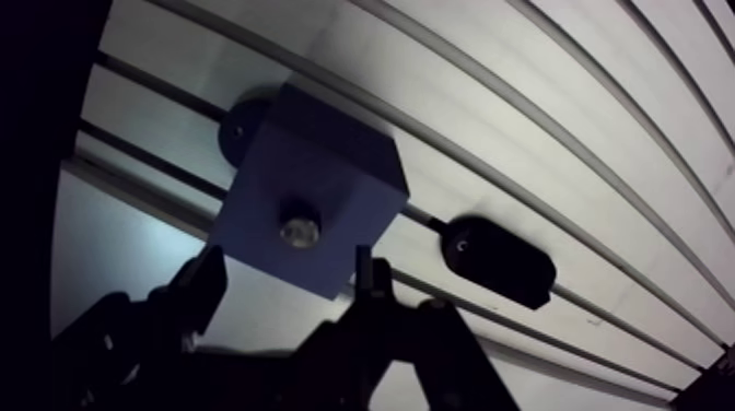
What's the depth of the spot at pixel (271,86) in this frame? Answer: 230 millimeters
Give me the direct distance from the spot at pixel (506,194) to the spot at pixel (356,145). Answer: 123 millimeters
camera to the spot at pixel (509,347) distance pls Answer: 360 millimeters
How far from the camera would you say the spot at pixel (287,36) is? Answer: 214 millimeters
